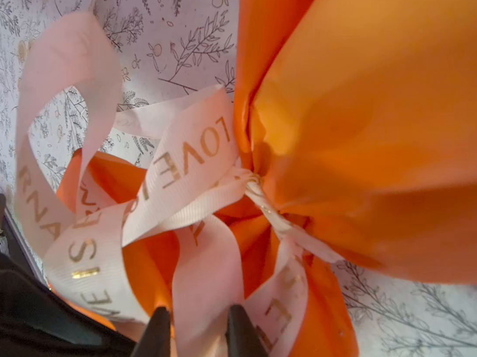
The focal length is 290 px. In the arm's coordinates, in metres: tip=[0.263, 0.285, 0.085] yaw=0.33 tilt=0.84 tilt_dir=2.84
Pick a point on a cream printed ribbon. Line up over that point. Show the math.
Cream printed ribbon: at (195, 181)
Spot straight below the gripper: (194, 325)
Error right in the image ≈ 0.000 m
Error up in the image ≈ 0.043 m
Image right, in the arm's axes = (cos(yaw), sin(yaw)) = (cos(0.33), sin(0.33)) = (0.946, 0.324)
Image up, in the arm's axes = (-sin(yaw), cos(yaw)) = (-0.324, 0.946)
Move = error right · image right + error up · image up = 0.000 · (0.946, 0.324) + 0.043 · (-0.324, 0.946) = (-0.014, 0.041) m
Target = tip + move = (0.263, 0.285) + (-0.014, 0.041) = (0.249, 0.326) m
Length of the move = √((-0.014)² + 0.041²) = 0.043 m
Lined up to begin with (within 0.02 m)? 0.043 ≥ 0.02, so no
